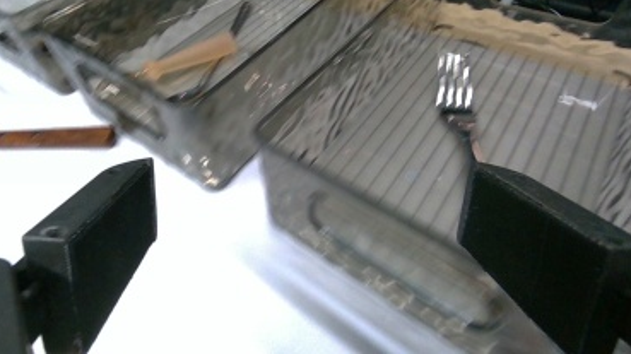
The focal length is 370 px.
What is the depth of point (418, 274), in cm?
14.9
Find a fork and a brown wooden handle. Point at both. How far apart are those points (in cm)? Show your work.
Fork: pixel (455, 94), depth ~ 27.6 cm
Brown wooden handle: pixel (84, 135), depth ~ 27.0 cm
Offset across the image ~ 27.5 cm
Depth offset = 27.6 - 27.0 = 0.6 cm
Total distance = sqrt(offset across the image**2 + depth offset**2) = sqrt(27.5**2 + 0.6**2) = 27.5 cm
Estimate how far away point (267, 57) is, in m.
0.215
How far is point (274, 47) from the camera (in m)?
0.215
